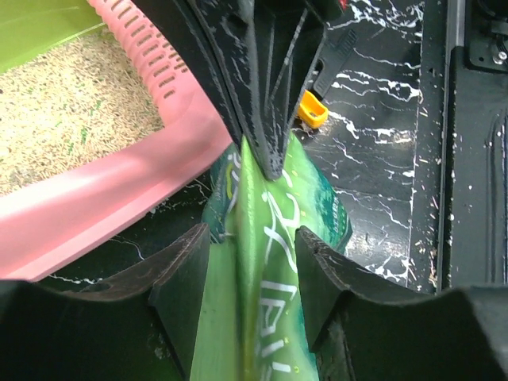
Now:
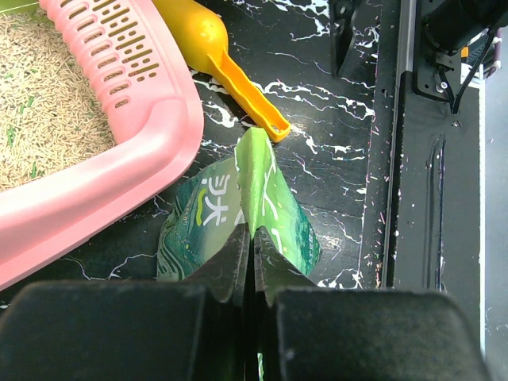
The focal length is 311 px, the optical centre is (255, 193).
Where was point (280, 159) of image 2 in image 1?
[320, 146]
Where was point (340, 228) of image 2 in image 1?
[386, 212]
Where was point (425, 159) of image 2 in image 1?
[483, 137]
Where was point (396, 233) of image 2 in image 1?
[451, 217]
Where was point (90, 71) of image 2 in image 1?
[143, 70]
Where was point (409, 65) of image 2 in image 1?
[460, 39]
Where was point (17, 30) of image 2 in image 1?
[87, 49]
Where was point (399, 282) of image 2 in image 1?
[457, 270]
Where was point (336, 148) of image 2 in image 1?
[379, 132]
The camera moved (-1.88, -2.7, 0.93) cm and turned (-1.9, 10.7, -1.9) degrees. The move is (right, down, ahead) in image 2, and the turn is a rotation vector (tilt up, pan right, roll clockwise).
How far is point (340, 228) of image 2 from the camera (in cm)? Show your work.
Same point in image 1: (386, 212)
Lens distortion: small
Without the rotation = (386, 212) rotated by (1.9, -10.7, 1.9) degrees = (321, 204)
Parallax in y = 204 - 228 = -24 px
Pixels from centre = 204 - 193 = 11 px
Depth = (focal length * move down - pixels from centre * move ahead) / parallax = (311 * (-2.7) - 11 * 0.93) / (-24) = (-839.7 - 10.23) / (-24) = -849.93 / (-24) = 35.4 cm
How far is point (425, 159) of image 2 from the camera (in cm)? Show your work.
Same point in image 1: (483, 137)
Lens distortion: small
Without the rotation = (483, 137) rotated by (1.9, -10.7, 1.9) degrees = (406, 139)
Parallax in y = 139 - 159 = -20 px
Pixels from centre = 139 - 193 = -54 px
Depth = (focal length * move down - pixels from centre * move ahead) / parallax = (311 * (-2.7) - (-54) * 0.93) / (-20) = (-839.7 - (-50.22)) / (-20) = -789.48 / (-20) = 39.5 cm
